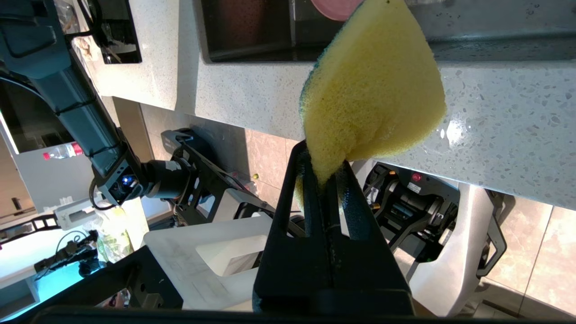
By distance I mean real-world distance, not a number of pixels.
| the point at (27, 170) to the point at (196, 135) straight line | 4 feet |
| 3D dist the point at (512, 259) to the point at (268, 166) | 5 feet |
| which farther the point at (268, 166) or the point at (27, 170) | The point at (268, 166) |
